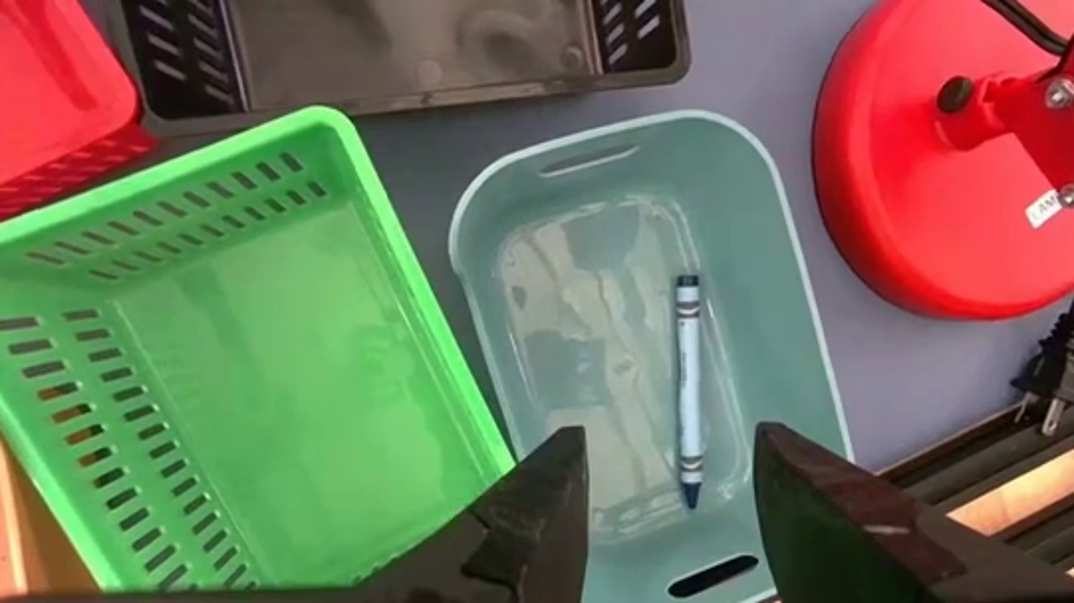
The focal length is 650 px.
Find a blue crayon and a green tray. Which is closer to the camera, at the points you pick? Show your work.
Blue crayon: pixel (685, 284), depth ≈ 25.1 cm
Green tray: pixel (227, 393), depth ≈ 22.5 cm
Comparison: 22.5 < 25.1
Closer to the camera: green tray
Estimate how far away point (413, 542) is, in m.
0.24
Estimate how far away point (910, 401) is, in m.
0.29
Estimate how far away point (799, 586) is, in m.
0.09
